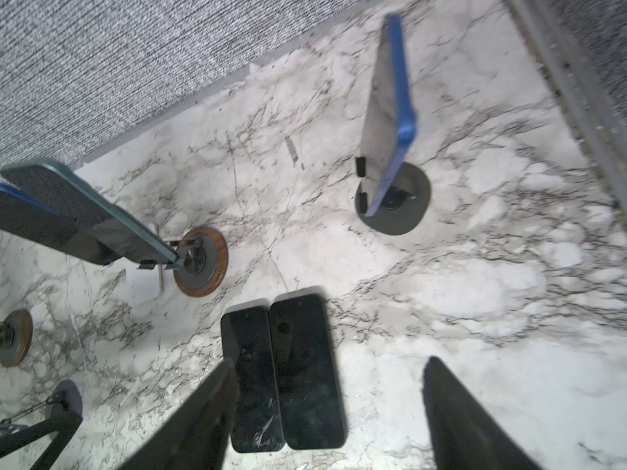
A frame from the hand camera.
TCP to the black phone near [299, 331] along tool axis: 16 centimetres
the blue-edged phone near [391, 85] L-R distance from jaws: right 3 centimetres
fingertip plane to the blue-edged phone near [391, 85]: 8 centimetres
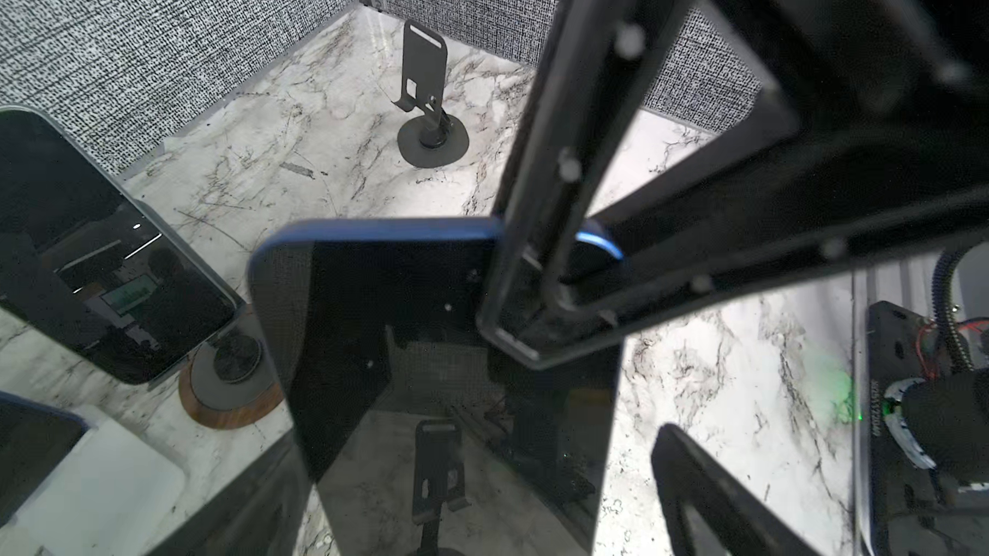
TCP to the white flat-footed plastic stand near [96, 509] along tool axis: 8 centimetres
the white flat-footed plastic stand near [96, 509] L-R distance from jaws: left 26 centimetres
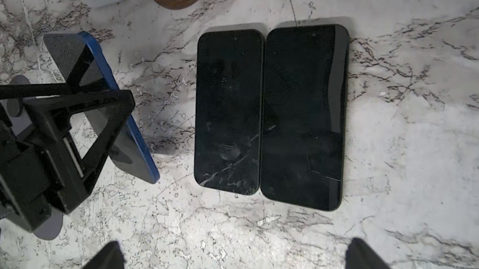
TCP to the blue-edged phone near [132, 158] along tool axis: 16 centimetres
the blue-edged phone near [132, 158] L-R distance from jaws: left 9 centimetres
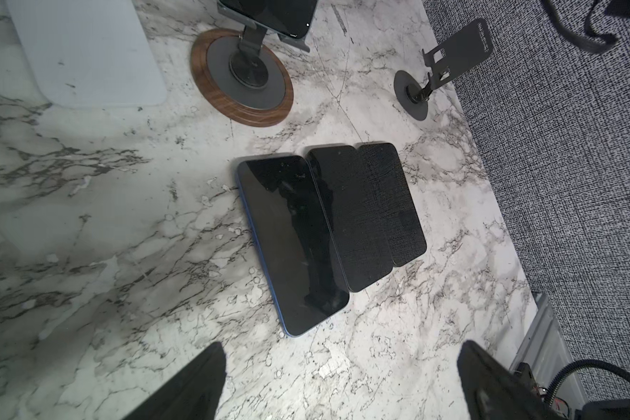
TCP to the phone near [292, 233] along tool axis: 13 centimetres
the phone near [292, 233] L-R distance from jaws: left 4 centimetres
